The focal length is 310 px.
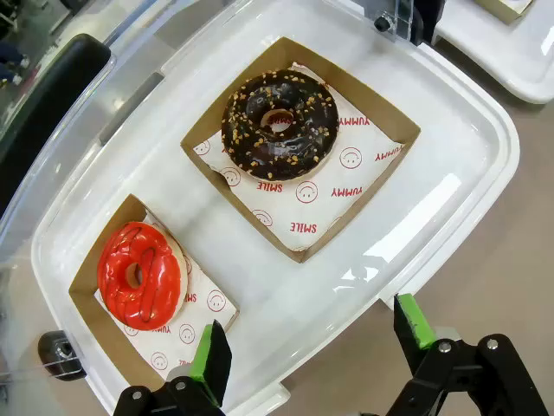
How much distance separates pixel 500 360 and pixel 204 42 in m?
0.327

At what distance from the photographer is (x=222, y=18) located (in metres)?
0.270

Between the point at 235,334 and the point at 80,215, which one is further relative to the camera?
the point at 80,215

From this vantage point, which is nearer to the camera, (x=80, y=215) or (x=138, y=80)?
(x=138, y=80)

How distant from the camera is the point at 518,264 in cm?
20.4

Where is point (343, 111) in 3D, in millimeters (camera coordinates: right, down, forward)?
(54, -81, 239)

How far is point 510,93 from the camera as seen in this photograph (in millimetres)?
218

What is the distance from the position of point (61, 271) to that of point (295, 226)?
269 mm

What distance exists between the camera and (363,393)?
22.0cm

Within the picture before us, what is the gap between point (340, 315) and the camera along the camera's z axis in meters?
0.222

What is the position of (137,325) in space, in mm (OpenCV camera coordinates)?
(-117, 95, 236)

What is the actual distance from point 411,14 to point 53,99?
0.743 feet

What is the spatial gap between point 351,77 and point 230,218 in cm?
14.9

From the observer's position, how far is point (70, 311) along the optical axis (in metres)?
0.275

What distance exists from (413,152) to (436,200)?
4.1 centimetres

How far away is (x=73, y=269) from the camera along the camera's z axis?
28.9cm

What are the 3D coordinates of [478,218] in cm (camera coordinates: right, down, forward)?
(14.6, 0.4, 19.5)

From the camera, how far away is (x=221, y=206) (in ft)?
0.849

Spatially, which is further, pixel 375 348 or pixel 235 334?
pixel 235 334

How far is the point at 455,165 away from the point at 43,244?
43.1cm

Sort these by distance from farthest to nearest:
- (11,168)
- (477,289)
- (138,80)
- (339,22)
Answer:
1. (138,80)
2. (339,22)
3. (477,289)
4. (11,168)

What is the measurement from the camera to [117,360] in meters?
0.241

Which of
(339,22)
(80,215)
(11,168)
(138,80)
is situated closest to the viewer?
(11,168)
